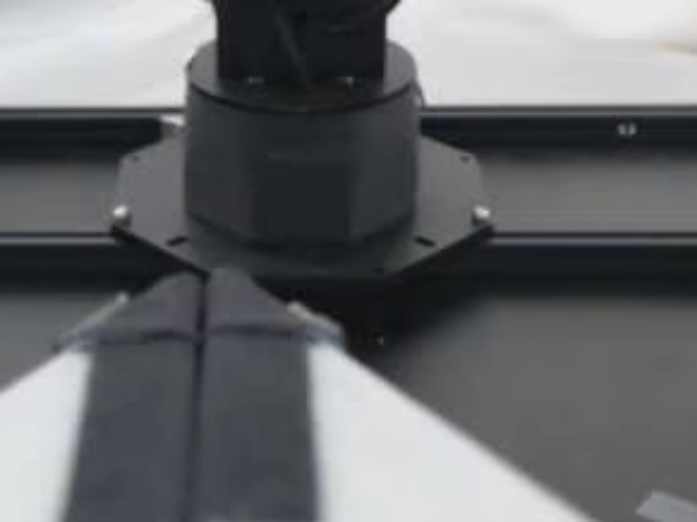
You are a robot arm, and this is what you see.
[request] i need the depth for the spot at pixel (293, 132)
Give it in metres. Digits only.
[reply] 0.734
[request] Nearer to camera: the spot at pixel (99, 25), or the spot at pixel (61, 298)?
[reply] spot at pixel (61, 298)
[request] Which is closer to where the photo was taken from, the spot at pixel (147, 211) or the spot at pixel (463, 432)?
[reply] spot at pixel (463, 432)
